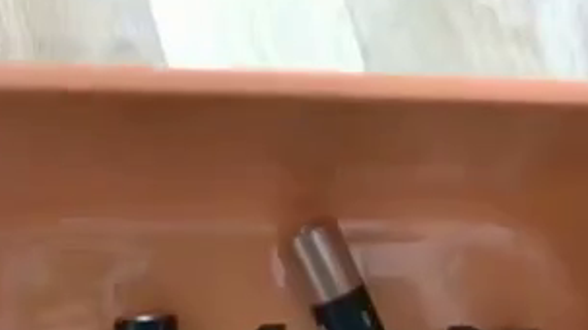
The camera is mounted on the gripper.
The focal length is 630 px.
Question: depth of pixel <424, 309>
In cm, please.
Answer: 15.3cm.

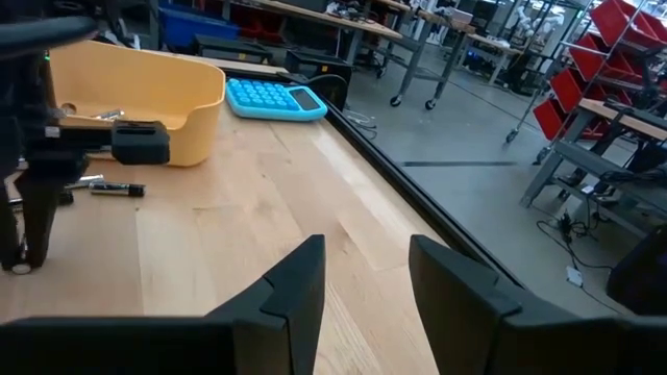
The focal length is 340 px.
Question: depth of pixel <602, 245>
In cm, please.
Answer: 233.2cm.

